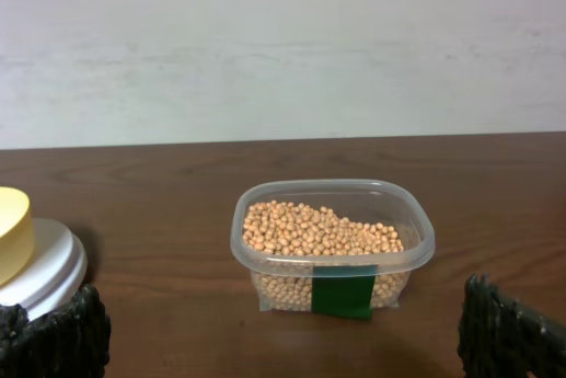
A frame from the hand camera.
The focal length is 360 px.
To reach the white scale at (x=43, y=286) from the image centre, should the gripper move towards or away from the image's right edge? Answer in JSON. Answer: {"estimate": "away from"}
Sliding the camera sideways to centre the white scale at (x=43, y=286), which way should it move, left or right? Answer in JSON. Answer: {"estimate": "left"}
